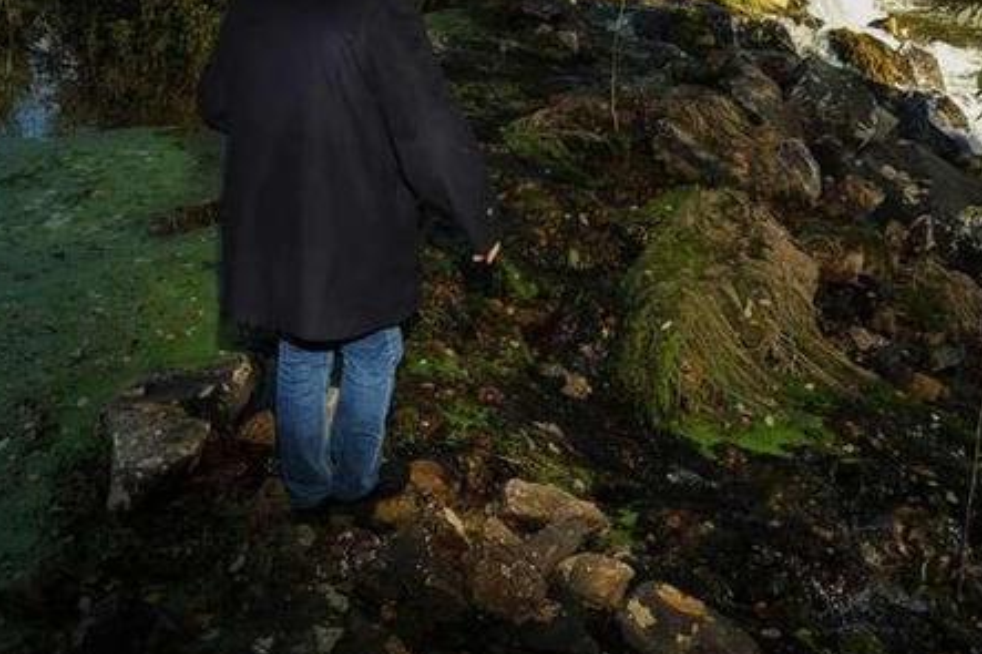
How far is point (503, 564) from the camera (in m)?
3.408
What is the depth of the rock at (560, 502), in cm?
373.6
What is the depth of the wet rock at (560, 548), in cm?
354.7
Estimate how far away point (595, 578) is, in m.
3.424
